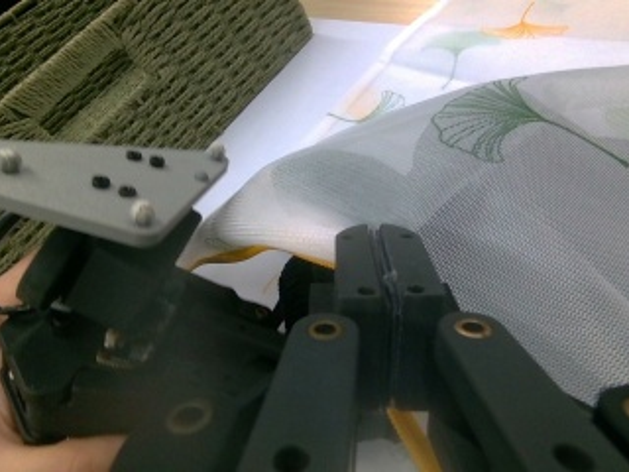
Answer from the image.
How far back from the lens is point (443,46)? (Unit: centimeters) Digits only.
31.3
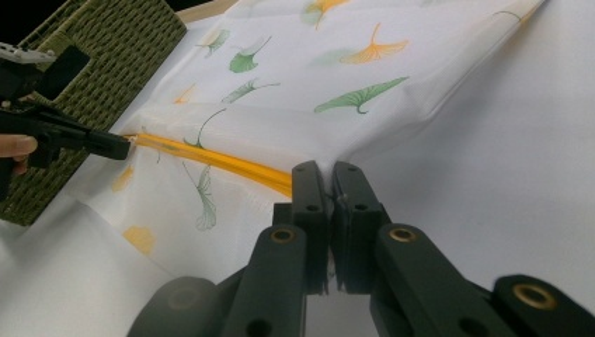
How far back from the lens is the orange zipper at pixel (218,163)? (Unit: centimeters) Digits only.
22.2
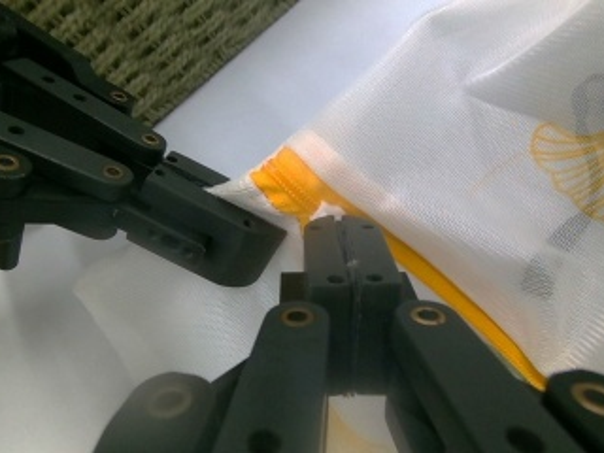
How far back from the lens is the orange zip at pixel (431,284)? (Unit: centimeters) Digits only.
13.0
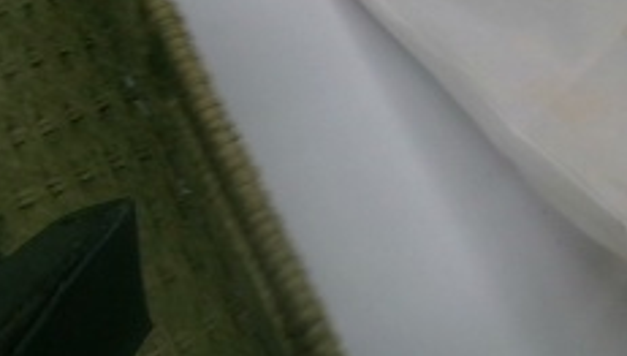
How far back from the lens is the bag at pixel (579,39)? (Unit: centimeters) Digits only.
31.2
